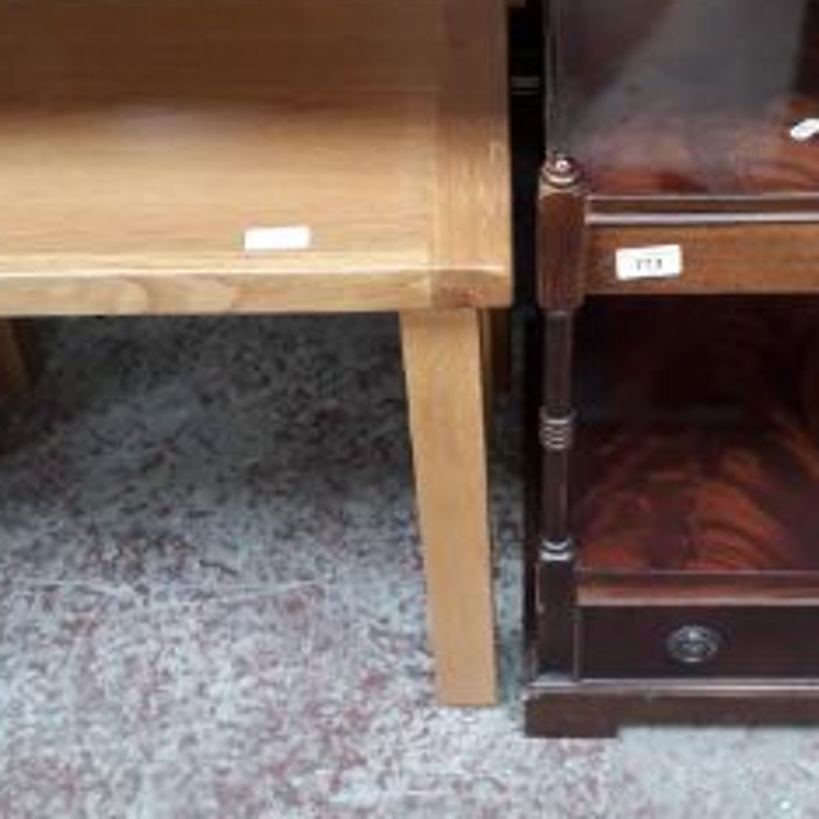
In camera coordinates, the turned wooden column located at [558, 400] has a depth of 1.36m.
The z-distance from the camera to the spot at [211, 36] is 1.47m.
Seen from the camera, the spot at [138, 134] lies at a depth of 1.36m.
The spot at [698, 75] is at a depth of 1.38m.
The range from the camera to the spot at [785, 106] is 1.34m.
